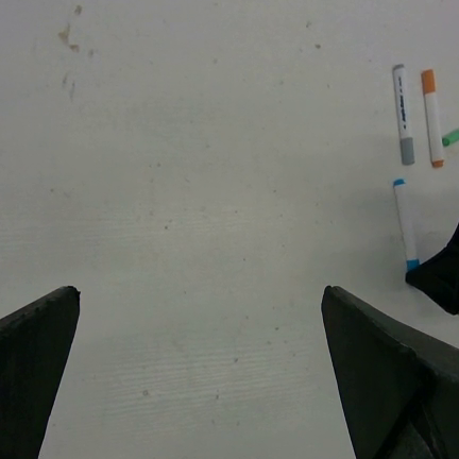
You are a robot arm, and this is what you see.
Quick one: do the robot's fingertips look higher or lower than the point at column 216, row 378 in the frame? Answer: In the frame, the robot's fingertips appear higher than the point at column 216, row 378.
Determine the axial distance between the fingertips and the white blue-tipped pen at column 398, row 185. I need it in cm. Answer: Still 26.8 centimetres.
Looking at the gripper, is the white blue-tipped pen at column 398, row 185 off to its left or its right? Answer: Right.
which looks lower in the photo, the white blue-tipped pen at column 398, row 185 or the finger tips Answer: The finger tips are lower in the photo.
